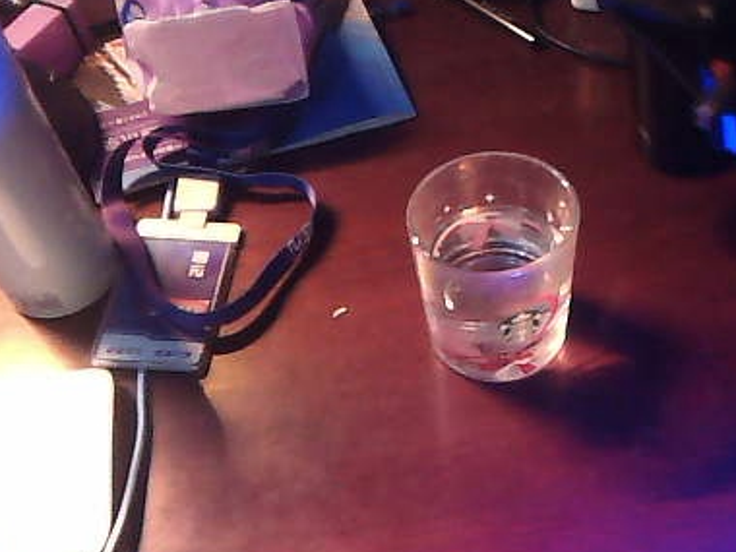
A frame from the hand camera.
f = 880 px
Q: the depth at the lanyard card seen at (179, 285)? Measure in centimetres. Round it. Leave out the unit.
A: 51
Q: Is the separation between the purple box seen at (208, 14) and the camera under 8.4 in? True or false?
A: False
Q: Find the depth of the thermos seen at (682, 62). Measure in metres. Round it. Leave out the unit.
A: 0.35
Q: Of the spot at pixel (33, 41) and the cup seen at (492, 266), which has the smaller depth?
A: cup seen at (492, 266)
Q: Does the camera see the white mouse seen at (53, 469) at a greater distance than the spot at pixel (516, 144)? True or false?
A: False
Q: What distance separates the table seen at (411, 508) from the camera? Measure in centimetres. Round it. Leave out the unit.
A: 40
